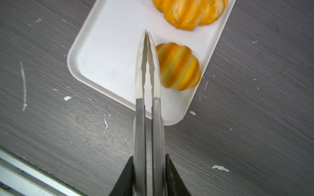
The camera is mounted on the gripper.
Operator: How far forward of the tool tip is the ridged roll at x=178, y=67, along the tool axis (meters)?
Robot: It's 0.098 meters.
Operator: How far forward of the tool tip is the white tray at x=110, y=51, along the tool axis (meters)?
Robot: It's 0.154 meters.
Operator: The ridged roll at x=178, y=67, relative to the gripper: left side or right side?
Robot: Confirmed: right.
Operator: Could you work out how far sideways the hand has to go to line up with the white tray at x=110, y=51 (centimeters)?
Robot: It's 6.8 centimeters to the left.
